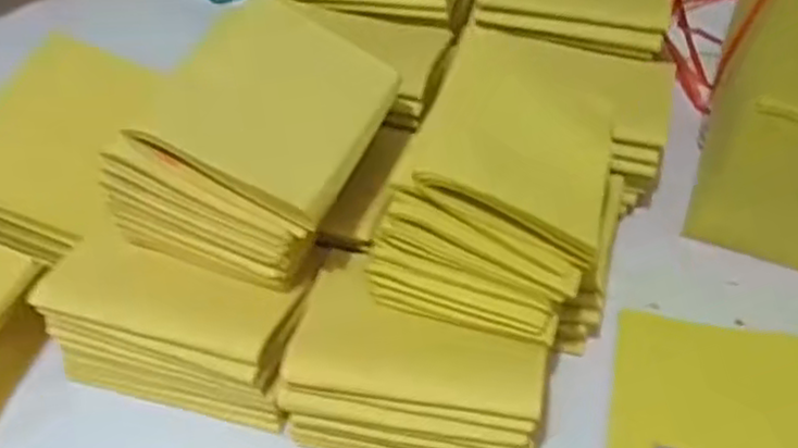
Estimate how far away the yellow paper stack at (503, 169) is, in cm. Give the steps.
Edge pixels: (509, 45), (416, 314)
Actual size ≈ 18.6 cm
Size in the image = √((509 - 416)² + (314 - 45)²) = 285 px
Focal length ≈ 760 px
Depth = focal length × actual size / size in the image = 760 × 18.6 / 285 = 49.6 cm
